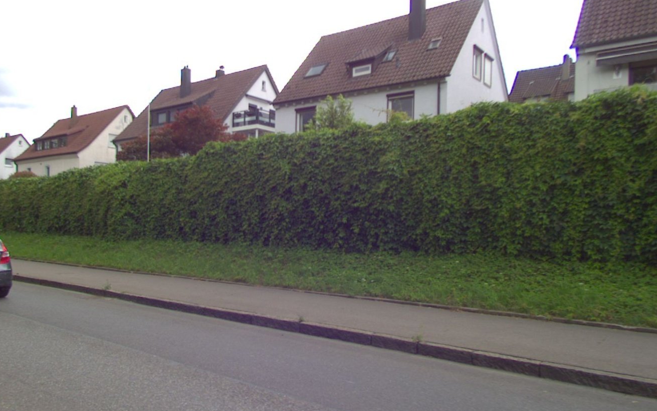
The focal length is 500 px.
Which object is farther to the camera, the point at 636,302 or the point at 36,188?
the point at 36,188

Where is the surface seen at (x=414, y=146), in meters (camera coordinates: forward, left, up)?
(11.58, -1.88, 1.29)

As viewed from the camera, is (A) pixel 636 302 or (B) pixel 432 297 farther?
(B) pixel 432 297

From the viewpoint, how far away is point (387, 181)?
11.5 m

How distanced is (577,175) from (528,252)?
1634 millimetres

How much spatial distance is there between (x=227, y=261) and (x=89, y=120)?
134ft

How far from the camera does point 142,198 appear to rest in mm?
17400

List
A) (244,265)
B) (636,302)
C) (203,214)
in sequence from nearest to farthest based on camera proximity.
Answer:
1. (636,302)
2. (244,265)
3. (203,214)

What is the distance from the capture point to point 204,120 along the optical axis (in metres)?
23.5

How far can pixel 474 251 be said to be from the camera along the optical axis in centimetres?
1085

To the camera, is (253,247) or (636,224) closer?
(636,224)

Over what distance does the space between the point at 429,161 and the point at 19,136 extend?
61.7 m

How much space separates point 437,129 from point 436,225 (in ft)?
6.86

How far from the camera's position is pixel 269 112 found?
118 feet

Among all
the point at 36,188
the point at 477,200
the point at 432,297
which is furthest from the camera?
the point at 36,188

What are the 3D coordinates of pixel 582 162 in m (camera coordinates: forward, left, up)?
(9.89, -4.62, 0.77)

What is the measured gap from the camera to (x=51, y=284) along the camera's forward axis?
12.0 m

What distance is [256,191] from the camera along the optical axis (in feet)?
46.2

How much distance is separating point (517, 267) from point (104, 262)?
12.1 meters

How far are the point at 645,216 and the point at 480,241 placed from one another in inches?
109

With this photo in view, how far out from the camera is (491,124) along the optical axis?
428 inches

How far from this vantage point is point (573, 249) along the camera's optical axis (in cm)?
987

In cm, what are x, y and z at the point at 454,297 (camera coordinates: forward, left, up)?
(900, -215, -156)
